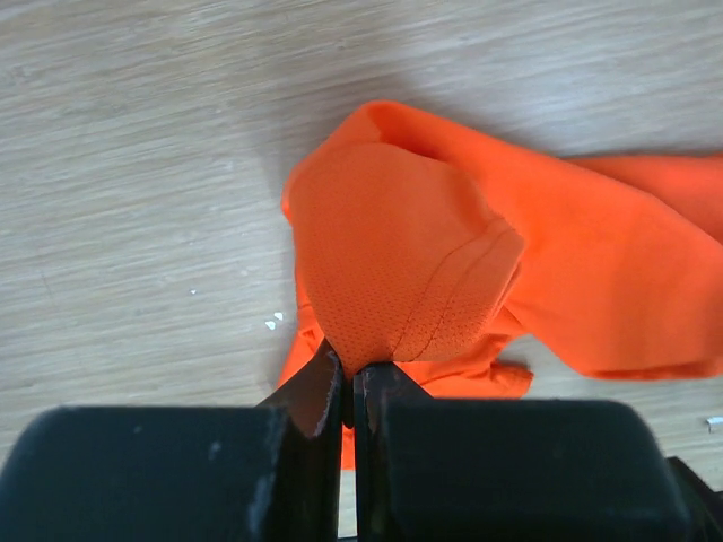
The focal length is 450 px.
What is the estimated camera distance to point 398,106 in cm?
24.1

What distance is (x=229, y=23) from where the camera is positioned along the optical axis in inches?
9.36

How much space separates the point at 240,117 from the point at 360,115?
0.246 feet

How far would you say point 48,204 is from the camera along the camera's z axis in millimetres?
285

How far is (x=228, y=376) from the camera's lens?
1.145ft

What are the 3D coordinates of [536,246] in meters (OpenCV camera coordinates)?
(0.108, -0.017, 0.275)

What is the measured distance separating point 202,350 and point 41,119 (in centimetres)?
18.3

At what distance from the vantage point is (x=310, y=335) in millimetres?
318

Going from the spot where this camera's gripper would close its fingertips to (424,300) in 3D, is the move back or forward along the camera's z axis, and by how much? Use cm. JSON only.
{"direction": "back", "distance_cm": 2.8}

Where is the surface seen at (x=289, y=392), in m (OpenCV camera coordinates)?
(-0.014, 0.023, 0.086)

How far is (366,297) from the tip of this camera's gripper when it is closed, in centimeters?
3.3

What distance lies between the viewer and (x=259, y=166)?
0.896 ft

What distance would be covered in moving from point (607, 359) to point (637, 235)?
0.10 m

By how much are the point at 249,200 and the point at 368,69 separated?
10.8 cm

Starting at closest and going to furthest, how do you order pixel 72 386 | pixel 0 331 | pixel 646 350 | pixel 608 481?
pixel 608 481 < pixel 646 350 < pixel 0 331 < pixel 72 386

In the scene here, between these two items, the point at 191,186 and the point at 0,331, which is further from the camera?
the point at 0,331

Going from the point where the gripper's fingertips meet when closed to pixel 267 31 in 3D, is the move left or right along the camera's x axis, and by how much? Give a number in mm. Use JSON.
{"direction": "left", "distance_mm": 49}

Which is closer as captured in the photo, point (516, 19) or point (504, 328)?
point (516, 19)

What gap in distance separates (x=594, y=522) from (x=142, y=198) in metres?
0.30

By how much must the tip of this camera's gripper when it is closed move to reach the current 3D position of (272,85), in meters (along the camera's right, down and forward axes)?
(-0.048, -0.126, 0.103)

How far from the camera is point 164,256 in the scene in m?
0.30

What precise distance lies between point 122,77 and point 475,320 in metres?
0.24

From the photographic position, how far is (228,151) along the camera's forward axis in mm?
269

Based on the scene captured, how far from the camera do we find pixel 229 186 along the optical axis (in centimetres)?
27.9

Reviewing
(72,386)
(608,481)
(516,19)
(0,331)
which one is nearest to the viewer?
(608,481)

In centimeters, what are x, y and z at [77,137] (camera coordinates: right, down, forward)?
(-17.2, -8.2, 26.5)
